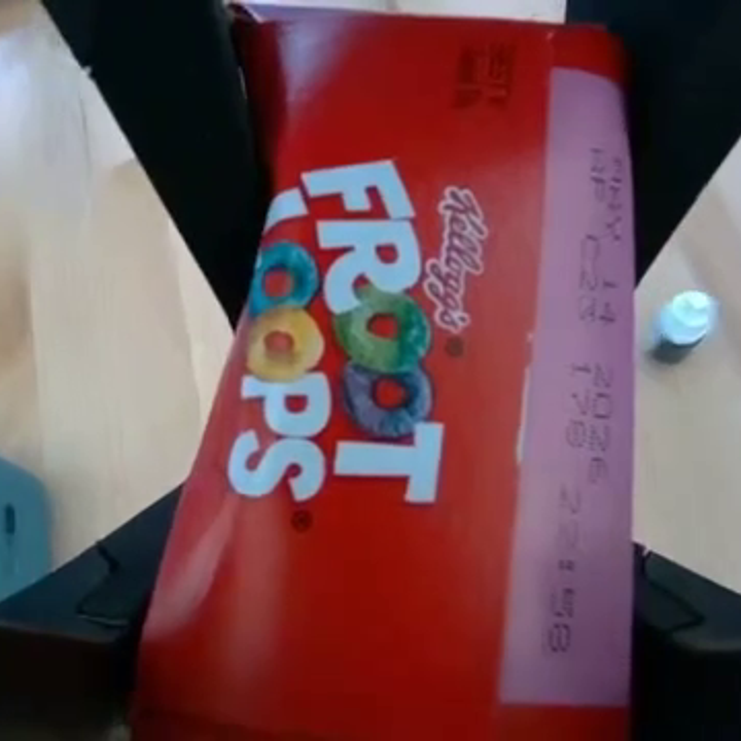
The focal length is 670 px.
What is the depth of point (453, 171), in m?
0.059
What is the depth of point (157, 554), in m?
0.071
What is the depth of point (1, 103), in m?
0.445
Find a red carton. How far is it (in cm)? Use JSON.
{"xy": [390, 606], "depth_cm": 5.4}
